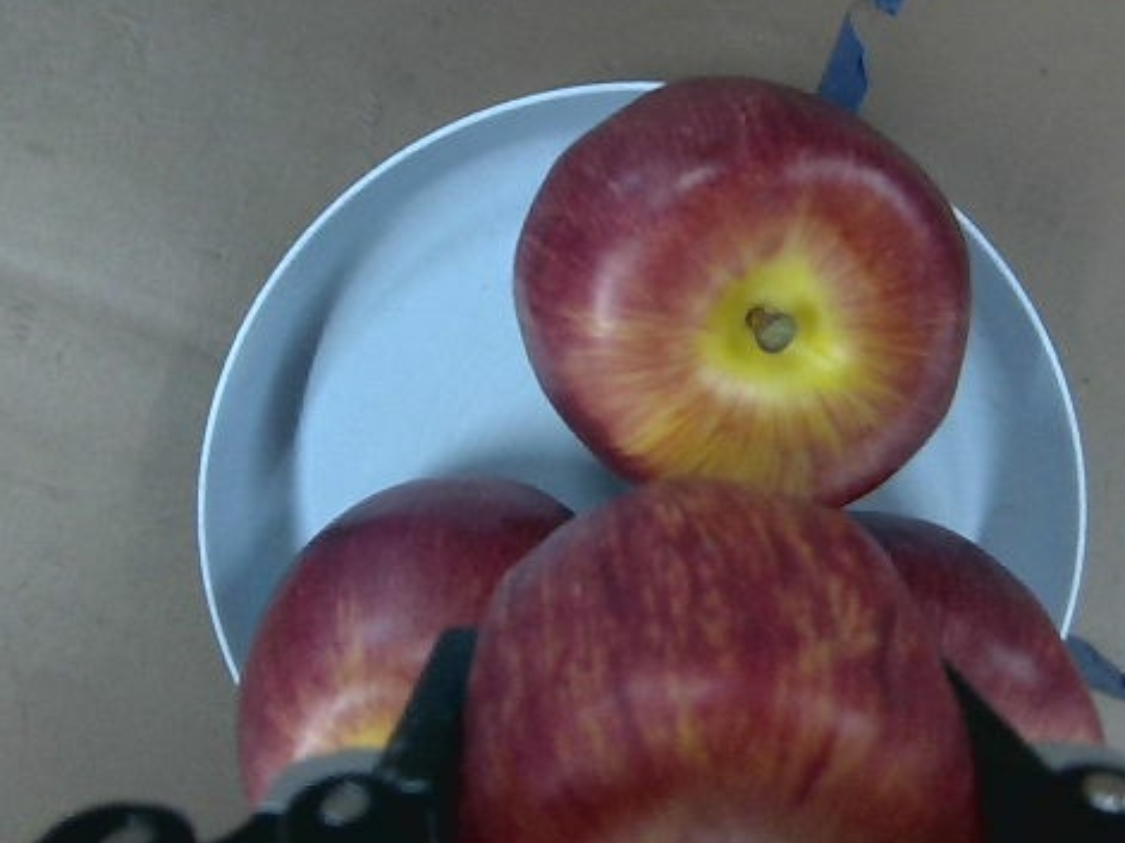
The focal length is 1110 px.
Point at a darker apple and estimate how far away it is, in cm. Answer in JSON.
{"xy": [404, 567], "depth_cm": 19.3}
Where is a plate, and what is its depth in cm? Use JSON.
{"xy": [378, 373], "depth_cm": 24.0}
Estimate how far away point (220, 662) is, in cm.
25.3
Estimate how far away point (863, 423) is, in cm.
17.2
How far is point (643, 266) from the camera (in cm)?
16.9
